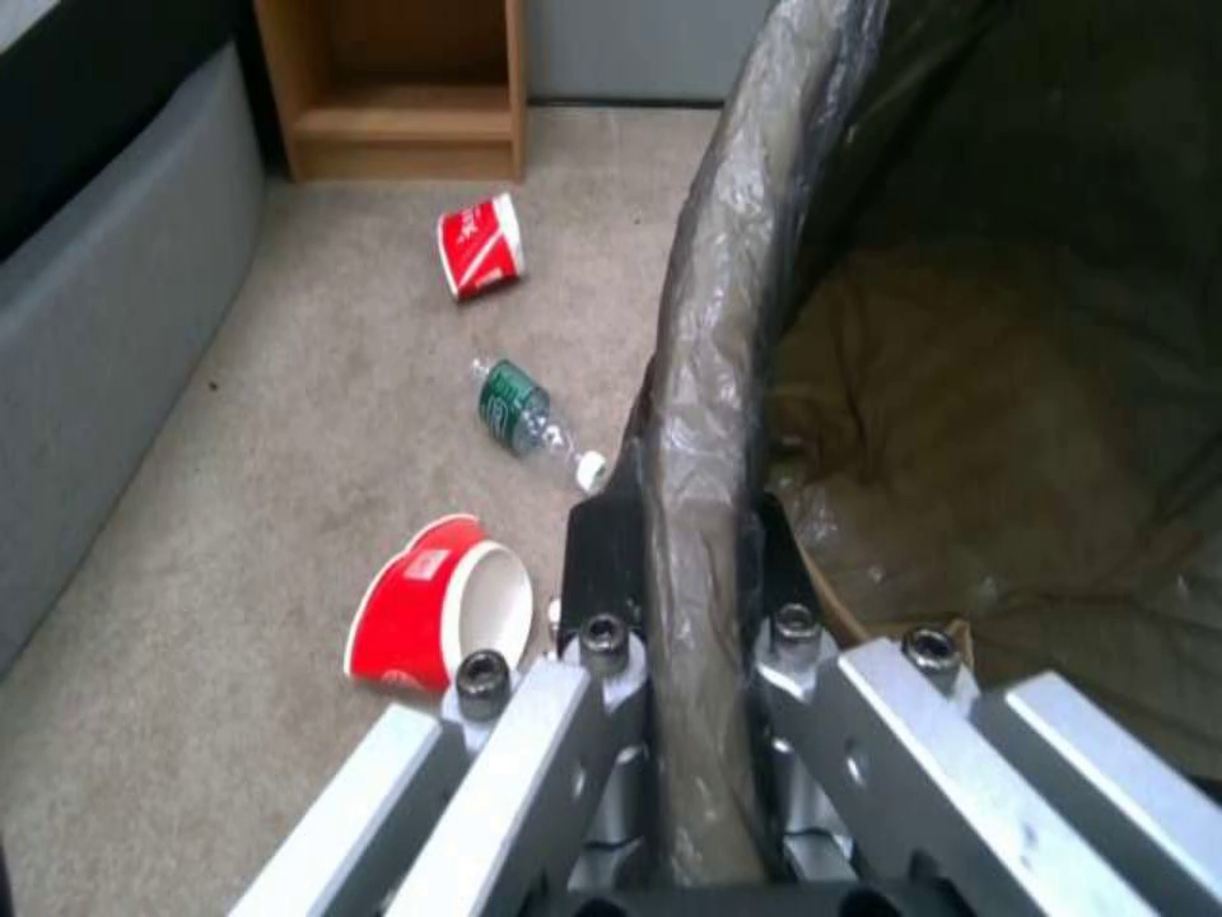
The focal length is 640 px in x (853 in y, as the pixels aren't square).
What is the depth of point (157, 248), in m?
0.657
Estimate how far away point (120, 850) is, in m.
0.423
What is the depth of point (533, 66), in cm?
131.3
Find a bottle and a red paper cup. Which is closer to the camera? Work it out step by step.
Bottle: at (519, 415), depth: about 67.2 cm
Red paper cup: at (447, 600), depth: about 48.1 cm
Compare the depths: 48.1 < 67.2
Closer: red paper cup
